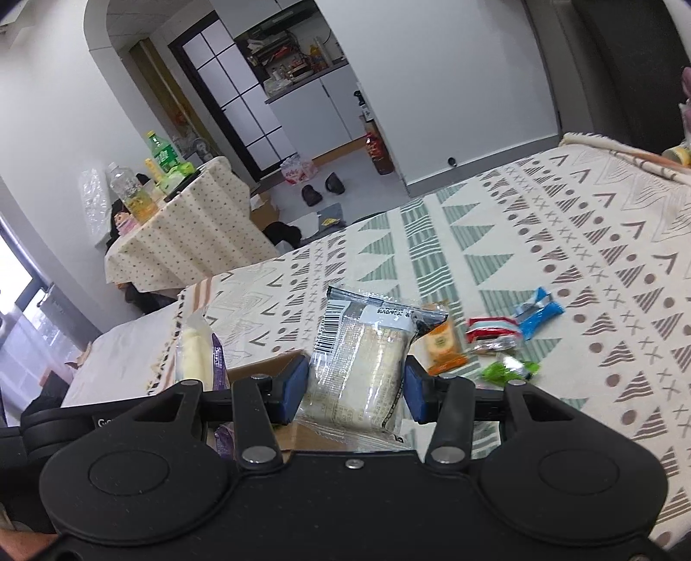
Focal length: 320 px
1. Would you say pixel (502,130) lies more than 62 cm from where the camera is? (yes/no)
Yes.
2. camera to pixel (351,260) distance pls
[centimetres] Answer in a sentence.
It's 62.0 cm away.
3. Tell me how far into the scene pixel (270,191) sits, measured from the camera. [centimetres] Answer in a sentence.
The depth is 282.8 cm.
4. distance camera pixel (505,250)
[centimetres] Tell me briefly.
44.8 cm or so.
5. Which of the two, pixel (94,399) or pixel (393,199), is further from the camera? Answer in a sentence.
My answer is pixel (393,199).
